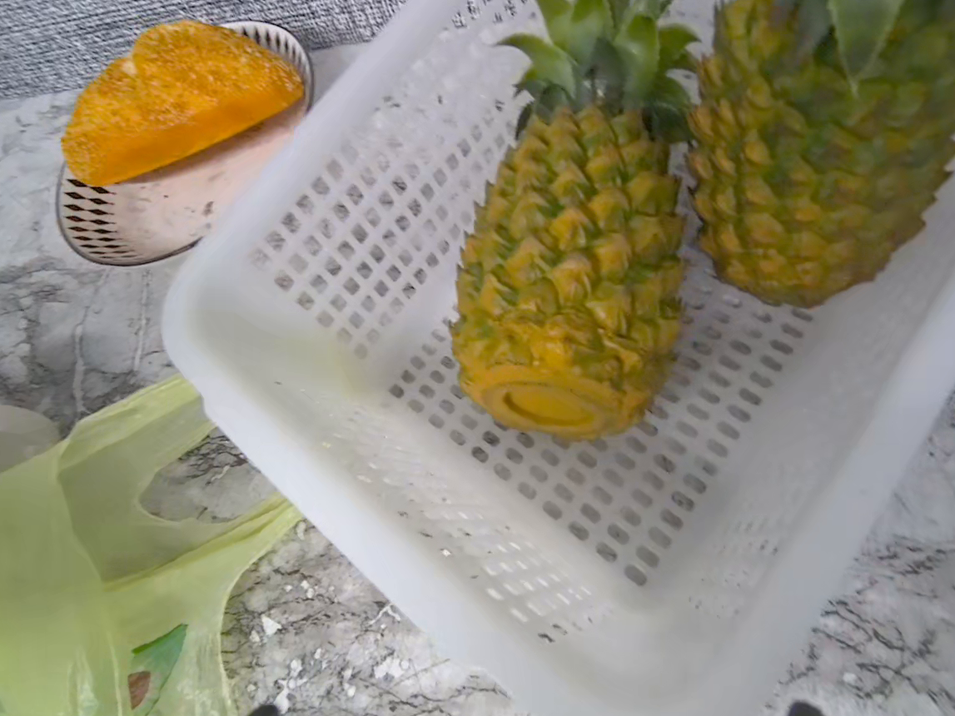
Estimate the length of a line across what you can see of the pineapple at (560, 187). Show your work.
Real span ≈ 7.5 cm
Edges: (494, 180), (676, 200)
Apparent span = √((676 - 494)² + (200 - 180)²) = 183 px
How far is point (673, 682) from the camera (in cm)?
15.2
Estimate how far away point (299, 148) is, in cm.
25.1
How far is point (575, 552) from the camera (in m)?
0.262
